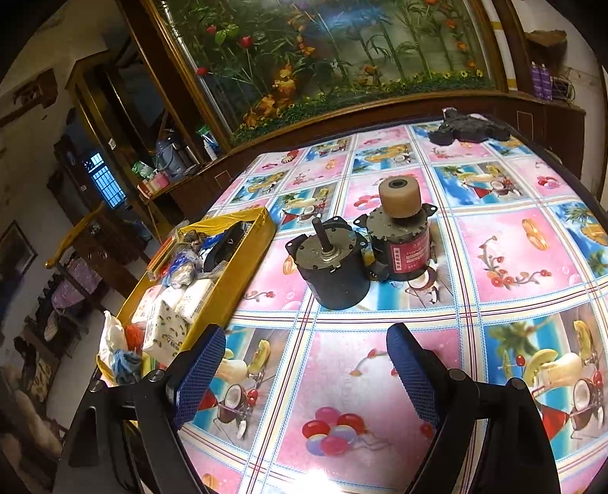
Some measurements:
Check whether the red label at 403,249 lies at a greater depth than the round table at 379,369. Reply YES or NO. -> YES.
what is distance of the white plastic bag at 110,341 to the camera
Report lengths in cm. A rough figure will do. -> About 22 centimeters.
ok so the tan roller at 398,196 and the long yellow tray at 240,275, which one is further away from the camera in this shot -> The long yellow tray.
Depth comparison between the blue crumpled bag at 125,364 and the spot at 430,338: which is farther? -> The blue crumpled bag at 125,364.
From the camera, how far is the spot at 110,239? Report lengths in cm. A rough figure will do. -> About 240 centimeters.
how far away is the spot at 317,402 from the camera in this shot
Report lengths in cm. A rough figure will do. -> About 15 centimeters.
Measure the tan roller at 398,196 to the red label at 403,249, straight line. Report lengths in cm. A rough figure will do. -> About 5 centimeters.
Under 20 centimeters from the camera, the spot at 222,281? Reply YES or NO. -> NO.
